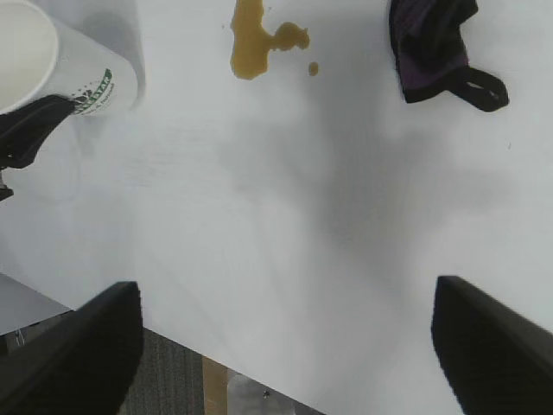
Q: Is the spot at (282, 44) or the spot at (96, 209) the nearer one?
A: The spot at (282, 44).
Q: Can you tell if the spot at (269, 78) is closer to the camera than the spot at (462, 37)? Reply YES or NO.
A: NO.
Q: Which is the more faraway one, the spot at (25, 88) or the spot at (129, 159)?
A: The spot at (129, 159).
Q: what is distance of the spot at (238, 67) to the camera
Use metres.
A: 0.360 m.
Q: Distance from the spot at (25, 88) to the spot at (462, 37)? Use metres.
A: 0.301 m.
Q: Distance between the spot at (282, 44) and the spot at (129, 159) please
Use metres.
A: 0.210 m.
